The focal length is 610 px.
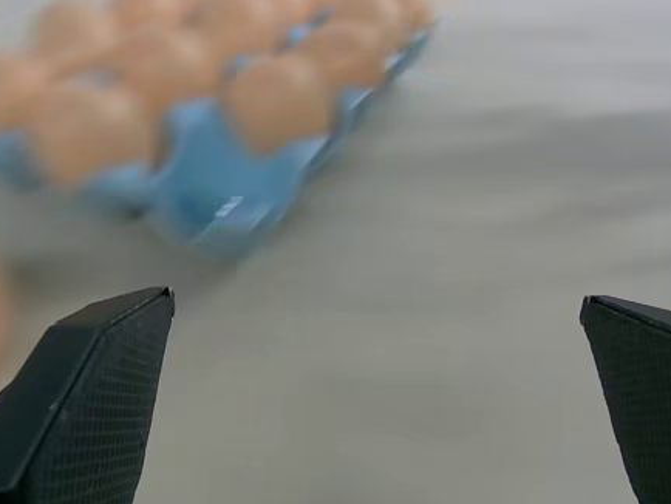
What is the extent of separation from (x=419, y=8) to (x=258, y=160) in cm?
15.6

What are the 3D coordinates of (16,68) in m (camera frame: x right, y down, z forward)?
(-0.111, -0.063, 0.210)

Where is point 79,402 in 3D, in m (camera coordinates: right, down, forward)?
(-0.028, 0.016, 0.065)

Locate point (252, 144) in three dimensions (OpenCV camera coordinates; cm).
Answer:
(-3.0, -3.9, 22.2)

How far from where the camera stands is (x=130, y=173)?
0.195m

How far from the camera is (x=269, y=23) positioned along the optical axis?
0.903ft

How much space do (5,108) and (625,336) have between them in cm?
20.1

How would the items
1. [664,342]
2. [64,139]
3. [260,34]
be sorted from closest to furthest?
[664,342], [64,139], [260,34]

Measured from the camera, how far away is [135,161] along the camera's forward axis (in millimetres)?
202

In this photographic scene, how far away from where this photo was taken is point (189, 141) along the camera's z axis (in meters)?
0.215

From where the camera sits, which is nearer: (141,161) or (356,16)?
(141,161)

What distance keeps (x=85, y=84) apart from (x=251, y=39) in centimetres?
8.7

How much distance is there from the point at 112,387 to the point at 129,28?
0.731 ft

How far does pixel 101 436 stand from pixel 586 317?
0.080 m

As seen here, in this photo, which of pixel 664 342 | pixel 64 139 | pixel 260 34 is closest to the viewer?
pixel 664 342

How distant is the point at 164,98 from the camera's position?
0.744 feet

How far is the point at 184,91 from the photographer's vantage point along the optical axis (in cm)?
23.1

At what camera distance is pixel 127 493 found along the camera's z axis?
79mm

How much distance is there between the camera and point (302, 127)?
22.4 cm

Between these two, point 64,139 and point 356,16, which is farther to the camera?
point 356,16

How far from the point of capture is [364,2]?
0.291 metres

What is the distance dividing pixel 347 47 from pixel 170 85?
77 millimetres
